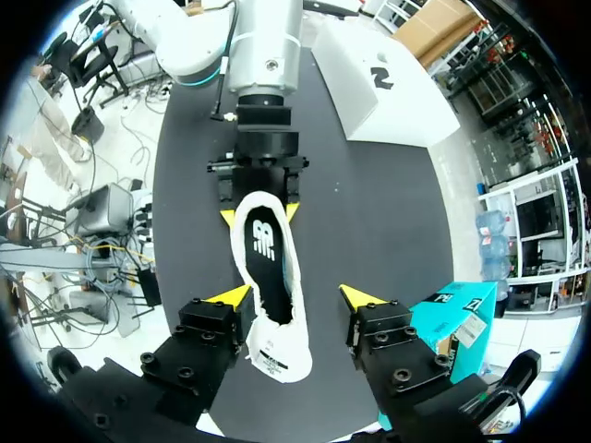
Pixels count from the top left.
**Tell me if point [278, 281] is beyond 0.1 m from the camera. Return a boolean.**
true

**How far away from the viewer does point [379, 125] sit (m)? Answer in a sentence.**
That's 0.340 m.

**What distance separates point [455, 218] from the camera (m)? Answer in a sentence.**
I'd say 1.511 m.

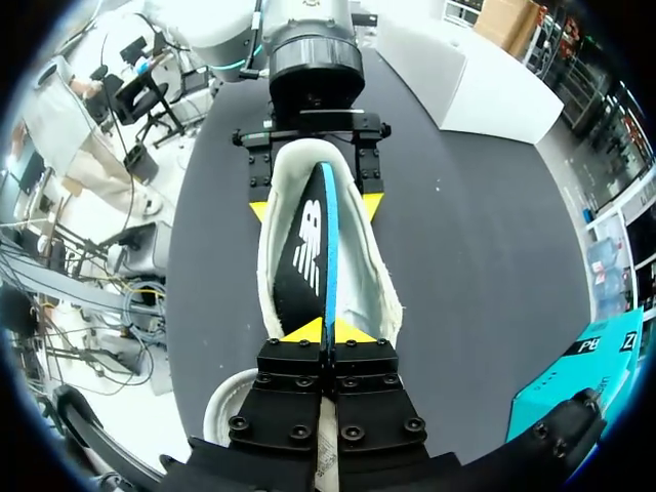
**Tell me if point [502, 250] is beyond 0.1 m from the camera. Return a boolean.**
true

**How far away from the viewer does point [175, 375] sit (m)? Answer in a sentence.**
That's 0.170 m.

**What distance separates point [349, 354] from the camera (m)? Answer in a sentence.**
I'd say 0.080 m.

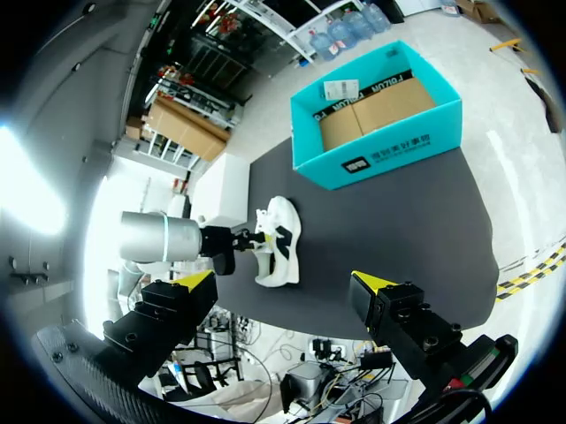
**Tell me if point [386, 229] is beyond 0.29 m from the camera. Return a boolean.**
true

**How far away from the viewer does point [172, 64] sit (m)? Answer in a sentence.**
That's 2.280 m.

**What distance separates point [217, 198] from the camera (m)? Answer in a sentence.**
I'd say 0.741 m.

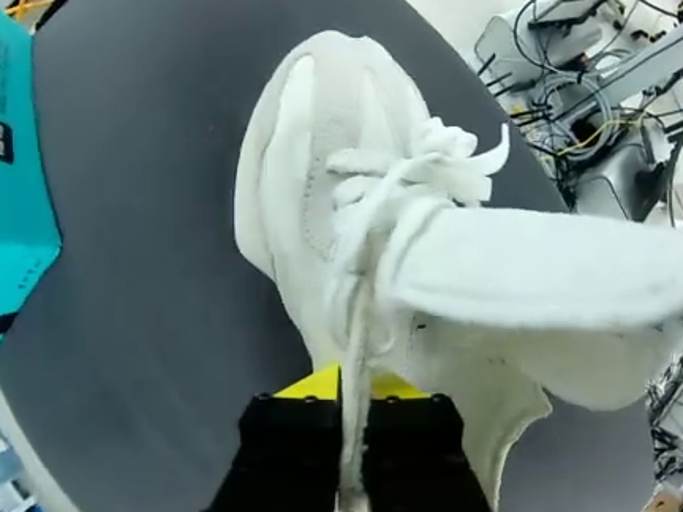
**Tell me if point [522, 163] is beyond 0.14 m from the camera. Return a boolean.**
true

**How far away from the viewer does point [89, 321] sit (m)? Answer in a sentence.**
That's 0.247 m.

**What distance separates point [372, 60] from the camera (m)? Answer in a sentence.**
I'd say 0.129 m.

